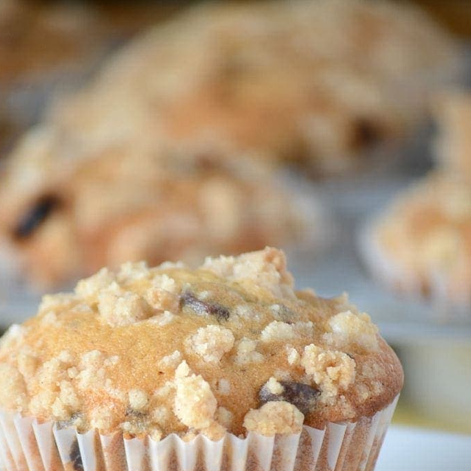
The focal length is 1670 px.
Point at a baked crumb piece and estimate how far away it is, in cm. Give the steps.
Location: (193, 398)
Edges: (182, 361), (202, 428)
Apparent span = √((202 − 182)² + (428 − 361)²) = 70 px
Physical span ≈ 1.1 cm
Depth = focal length × physical span / apparent span = 1670 × 1.1 / 70 = 26.2 cm
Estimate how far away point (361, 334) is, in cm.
29.0
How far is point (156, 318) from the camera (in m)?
0.286
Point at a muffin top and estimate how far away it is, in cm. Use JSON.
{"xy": [195, 352], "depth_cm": 28.0}
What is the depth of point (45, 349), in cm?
29.0
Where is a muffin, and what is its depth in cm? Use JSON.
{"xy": [189, 429], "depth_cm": 27.5}
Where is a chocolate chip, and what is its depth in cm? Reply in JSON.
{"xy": [292, 394], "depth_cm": 27.9}
